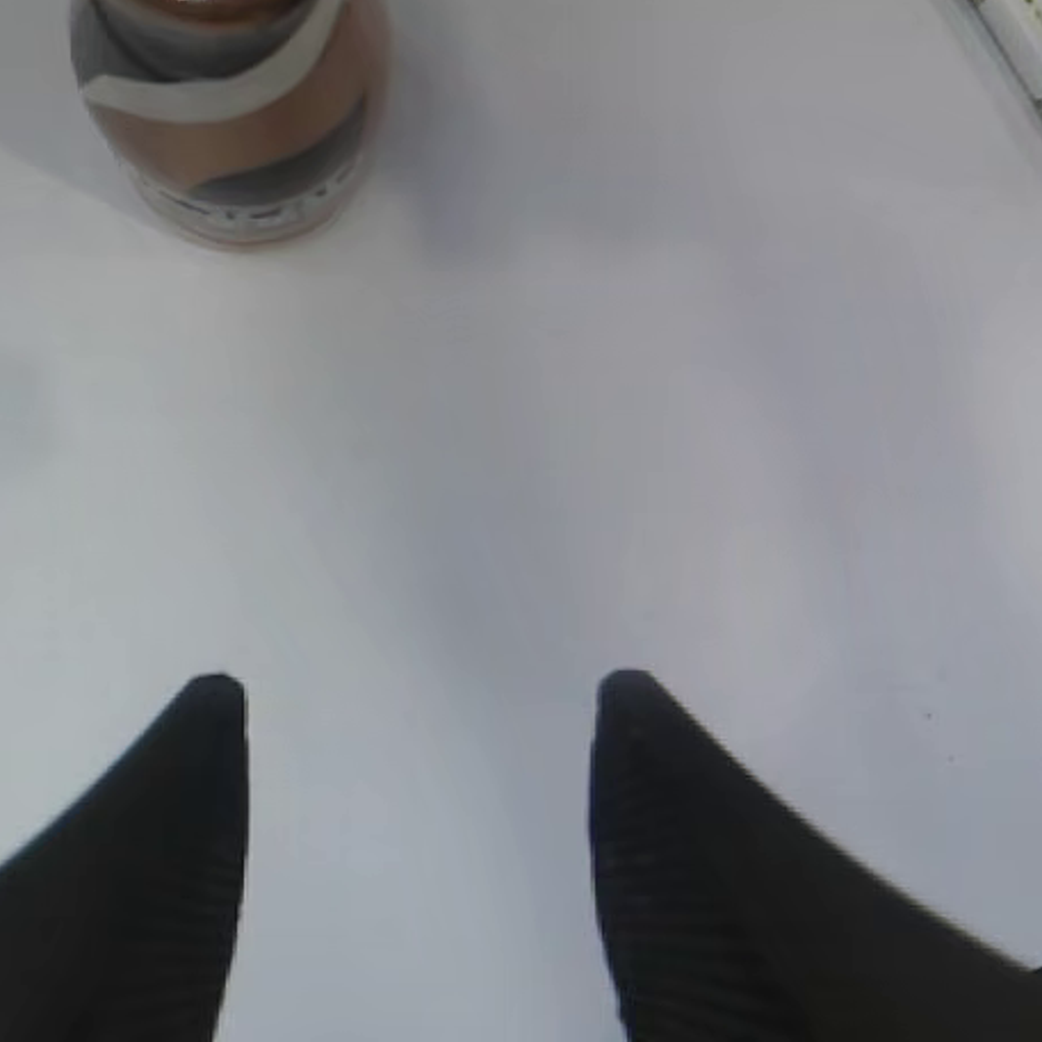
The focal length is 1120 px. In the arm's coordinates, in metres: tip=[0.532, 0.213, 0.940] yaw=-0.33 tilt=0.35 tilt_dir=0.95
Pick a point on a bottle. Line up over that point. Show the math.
Bottle: pixel (231, 76)
Where the gripper would land: (344, 561)
Error right in the image ≈ -0.023 m
Error up in the image ≈ 0.086 m
Image right, in the arm's axes = (cos(yaw), sin(yaw)) = (cos(-0.33), sin(-0.33)) = (0.946, -0.324)
Image up, in the arm's axes = (-sin(yaw), cos(yaw)) = (0.324, 0.946)
Move = error right * image right + error up * image up = -0.023 * (0.946, -0.324) + 0.086 * (0.324, 0.946) = (0.006, 0.089) m
Target = tip + move = (0.532, 0.213) + (0.006, 0.089) = (0.538, 0.302) m
Length of the move = sqrt(0.006^2 + 0.089^2) = 0.089 m
Lined up already (within 0.02 m)? 0.089 >= 0.02, so no
